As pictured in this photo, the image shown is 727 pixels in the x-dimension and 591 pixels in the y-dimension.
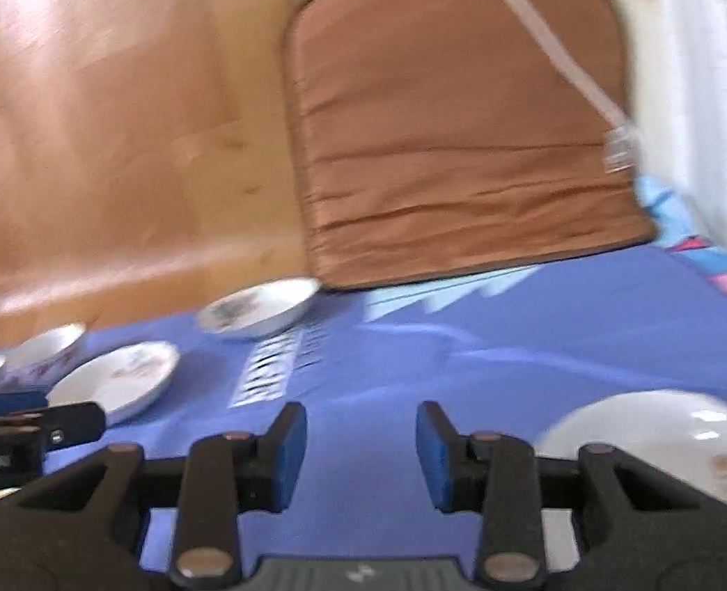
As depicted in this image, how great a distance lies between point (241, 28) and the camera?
19.52 inches

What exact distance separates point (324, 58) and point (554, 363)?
1.240 feet

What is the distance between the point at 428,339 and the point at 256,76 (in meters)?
0.346

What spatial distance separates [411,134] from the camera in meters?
0.525

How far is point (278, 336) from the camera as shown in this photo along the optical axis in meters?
0.446

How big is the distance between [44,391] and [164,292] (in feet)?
0.678

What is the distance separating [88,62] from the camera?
1.667ft

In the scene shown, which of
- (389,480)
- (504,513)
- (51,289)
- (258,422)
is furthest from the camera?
(51,289)

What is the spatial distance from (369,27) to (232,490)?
506 millimetres

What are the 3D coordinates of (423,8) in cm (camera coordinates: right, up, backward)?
(6.2, 29.1, -46.7)

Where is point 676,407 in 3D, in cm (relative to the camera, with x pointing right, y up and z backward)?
(15.0, -5.4, -21.3)

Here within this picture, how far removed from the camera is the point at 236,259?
60.0cm

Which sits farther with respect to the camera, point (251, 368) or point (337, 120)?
point (337, 120)

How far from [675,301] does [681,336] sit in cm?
5.4

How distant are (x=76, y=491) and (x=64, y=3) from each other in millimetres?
636

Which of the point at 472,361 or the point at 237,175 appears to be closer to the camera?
the point at 472,361

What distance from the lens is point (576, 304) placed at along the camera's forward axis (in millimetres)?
374

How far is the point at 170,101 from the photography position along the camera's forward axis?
531 millimetres

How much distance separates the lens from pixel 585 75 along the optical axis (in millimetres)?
493

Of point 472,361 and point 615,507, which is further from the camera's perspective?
point 472,361

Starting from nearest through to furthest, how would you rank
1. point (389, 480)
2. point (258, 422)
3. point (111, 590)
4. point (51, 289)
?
point (111, 590), point (389, 480), point (258, 422), point (51, 289)

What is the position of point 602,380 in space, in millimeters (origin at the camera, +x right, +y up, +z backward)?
(139, -49, -277)

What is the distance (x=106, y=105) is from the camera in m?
0.532
